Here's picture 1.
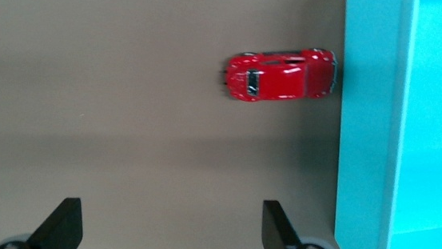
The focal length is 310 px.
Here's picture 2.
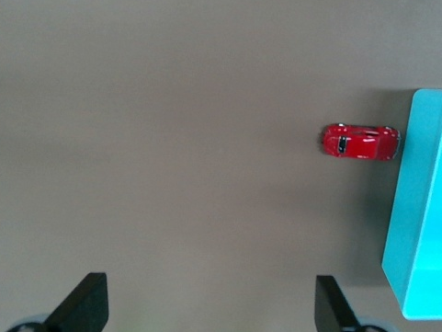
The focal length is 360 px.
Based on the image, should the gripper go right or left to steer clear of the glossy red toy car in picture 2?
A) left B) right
A

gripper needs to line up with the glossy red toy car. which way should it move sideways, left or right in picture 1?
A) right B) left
A

